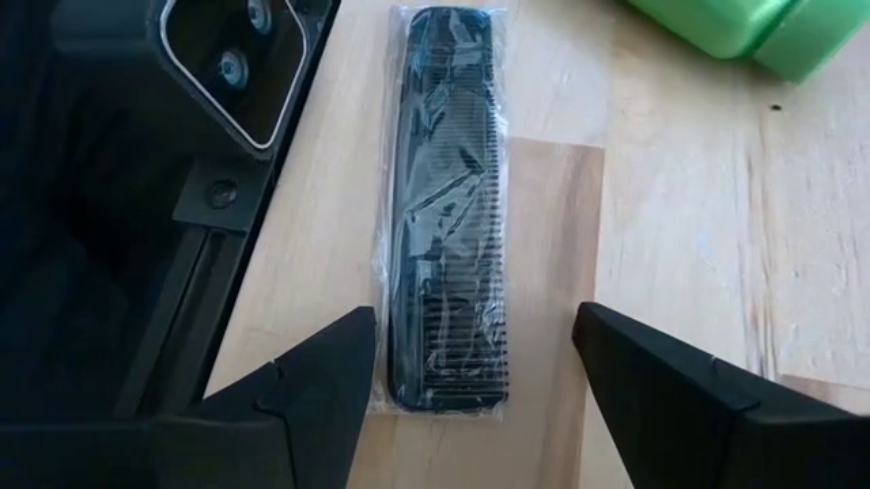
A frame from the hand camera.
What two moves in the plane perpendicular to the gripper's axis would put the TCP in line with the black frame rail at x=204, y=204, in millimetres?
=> 76 millimetres left and 24 millimetres up
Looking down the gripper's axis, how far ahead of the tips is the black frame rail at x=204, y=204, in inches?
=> 0.8 inches
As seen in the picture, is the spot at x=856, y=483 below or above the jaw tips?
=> below
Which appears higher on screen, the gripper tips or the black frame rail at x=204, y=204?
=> the black frame rail at x=204, y=204
